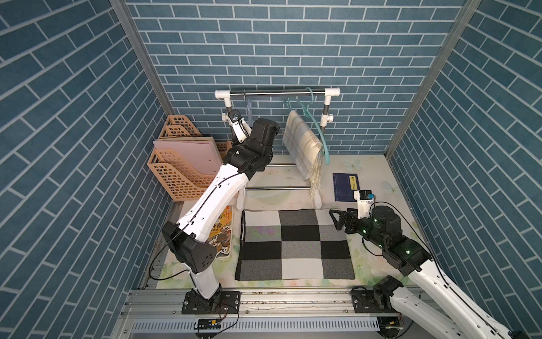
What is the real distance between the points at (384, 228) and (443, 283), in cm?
16.2
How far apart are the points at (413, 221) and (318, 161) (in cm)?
55.7
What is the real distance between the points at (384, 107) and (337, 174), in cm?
40.8
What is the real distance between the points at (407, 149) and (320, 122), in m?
0.580
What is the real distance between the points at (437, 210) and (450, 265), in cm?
21.5
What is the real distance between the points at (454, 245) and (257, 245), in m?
0.778
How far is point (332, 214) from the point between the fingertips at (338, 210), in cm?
4.5
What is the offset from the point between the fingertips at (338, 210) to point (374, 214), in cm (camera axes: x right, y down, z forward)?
4.5, -2.1, -19.1
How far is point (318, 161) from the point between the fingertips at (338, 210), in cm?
21.1
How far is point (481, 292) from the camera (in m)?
0.703
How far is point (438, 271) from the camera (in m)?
0.491
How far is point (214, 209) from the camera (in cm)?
46.3
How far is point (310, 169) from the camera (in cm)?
88.5
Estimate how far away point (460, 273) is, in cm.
78.1
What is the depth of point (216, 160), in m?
0.939
